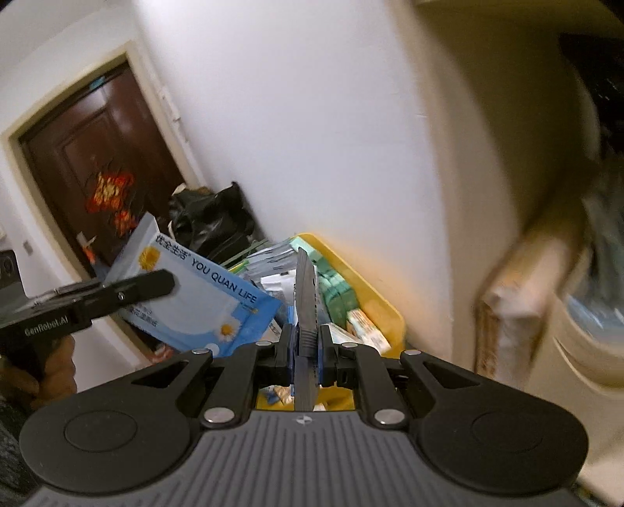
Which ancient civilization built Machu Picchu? The Inca civilization built Machu Picchu in the 15th century.
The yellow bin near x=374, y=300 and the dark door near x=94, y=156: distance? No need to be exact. It comes to 196 centimeters.
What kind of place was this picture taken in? It looks like the inside of a home, with white walls and a doorway in the background.
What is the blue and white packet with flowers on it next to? It is next to a yellow container filled with assorted packages.
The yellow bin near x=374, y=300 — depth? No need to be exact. Close to 32 centimeters.
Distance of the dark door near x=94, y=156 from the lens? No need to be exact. It's 143 centimeters away.
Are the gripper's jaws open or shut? They look closed.
